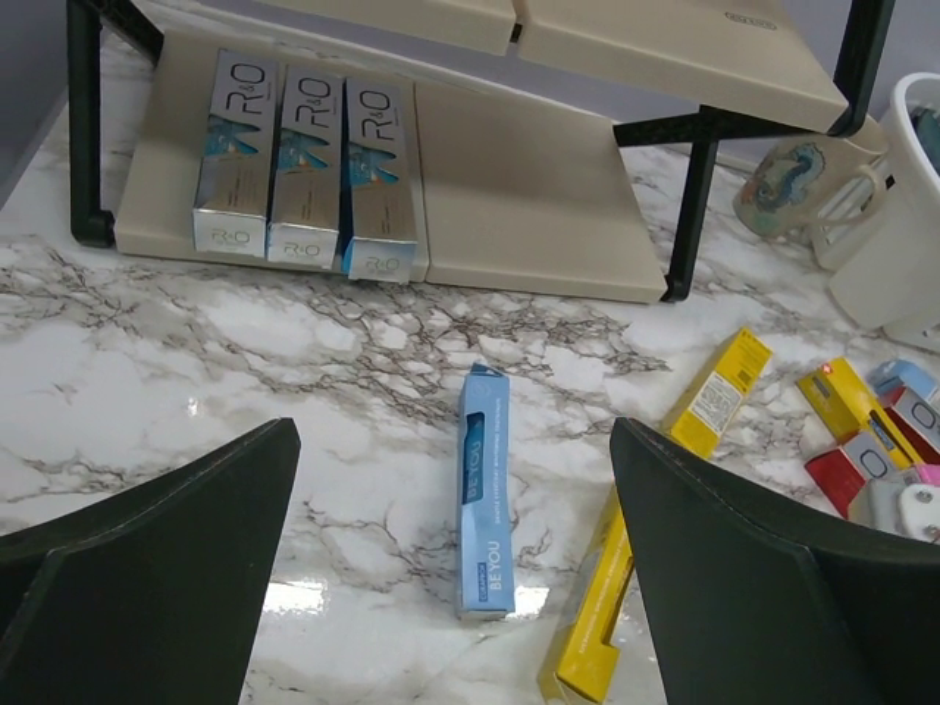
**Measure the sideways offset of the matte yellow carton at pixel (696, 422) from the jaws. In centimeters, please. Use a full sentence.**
Lining my fingers up with the matte yellow carton at pixel (696, 422) takes a sideways move of 18.6 centimeters right.

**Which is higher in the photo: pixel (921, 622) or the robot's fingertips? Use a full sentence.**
The robot's fingertips are higher in the photo.

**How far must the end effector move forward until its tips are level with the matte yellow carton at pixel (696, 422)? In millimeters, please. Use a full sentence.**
The gripper's remaining advance to be level with the matte yellow carton at pixel (696, 422) is 176 millimeters.

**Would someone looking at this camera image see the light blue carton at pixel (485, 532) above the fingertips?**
No.

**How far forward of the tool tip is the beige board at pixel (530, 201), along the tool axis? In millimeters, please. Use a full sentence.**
In the pointing direction, the distance still to close between the jaws and the beige board at pixel (530, 201) is 385 millimeters.

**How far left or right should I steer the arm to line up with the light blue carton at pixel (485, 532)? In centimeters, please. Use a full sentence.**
Seen from the wrist camera, the light blue carton at pixel (485, 532) is offset from the fingertips by 1.4 centimeters right.

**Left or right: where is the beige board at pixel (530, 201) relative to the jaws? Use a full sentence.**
With the gripper as reference, the beige board at pixel (530, 201) sits to the right.

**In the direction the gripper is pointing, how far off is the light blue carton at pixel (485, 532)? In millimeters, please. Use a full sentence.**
The forward offset of the light blue carton at pixel (485, 532) from the gripper's fingertips along the tool axis is 66 millimeters.

